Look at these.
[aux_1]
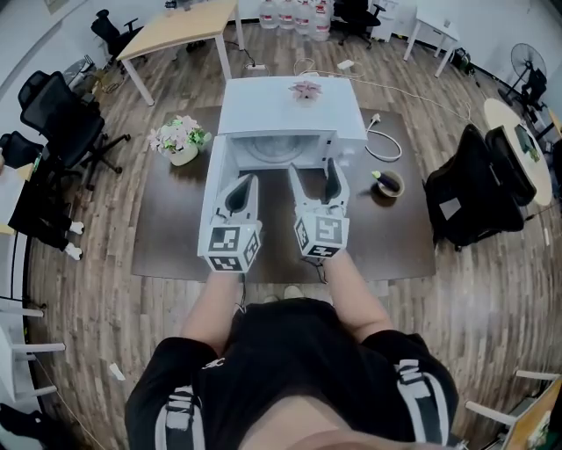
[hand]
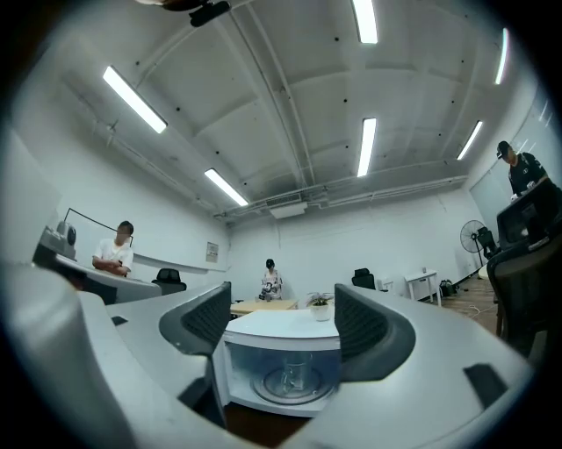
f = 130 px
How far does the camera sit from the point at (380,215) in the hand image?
roughly 3.05 meters
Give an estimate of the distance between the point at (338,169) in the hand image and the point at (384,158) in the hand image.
roughly 1.40 meters
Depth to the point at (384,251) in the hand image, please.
roughly 2.70 meters
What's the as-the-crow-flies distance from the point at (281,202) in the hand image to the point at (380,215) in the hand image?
roughly 2.63 meters
